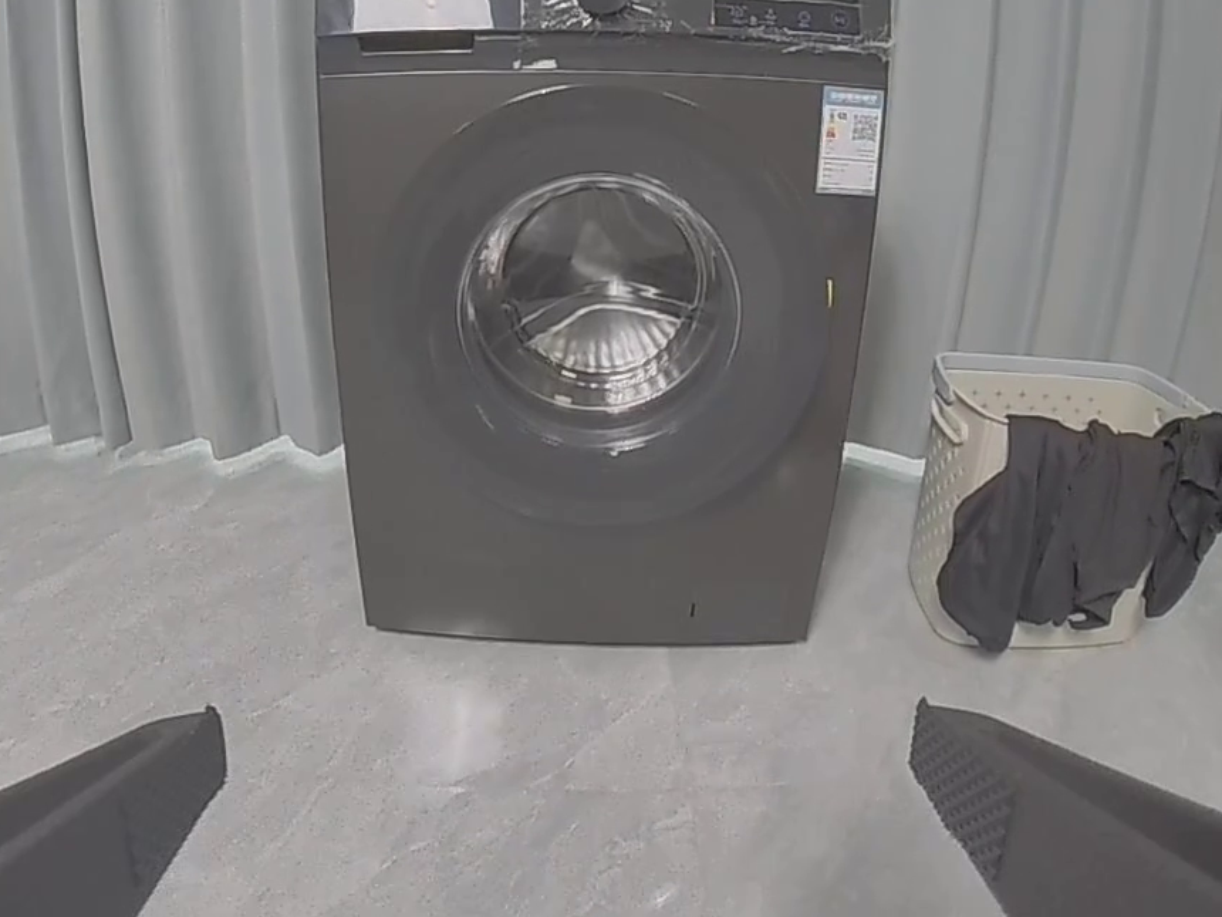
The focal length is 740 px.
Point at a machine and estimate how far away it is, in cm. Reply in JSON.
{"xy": [596, 164], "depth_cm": 73.8}
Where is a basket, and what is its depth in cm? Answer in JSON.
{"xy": [1079, 398], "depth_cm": 99.2}
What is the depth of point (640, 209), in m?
0.748
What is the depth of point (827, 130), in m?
0.711
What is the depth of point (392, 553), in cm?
90.0
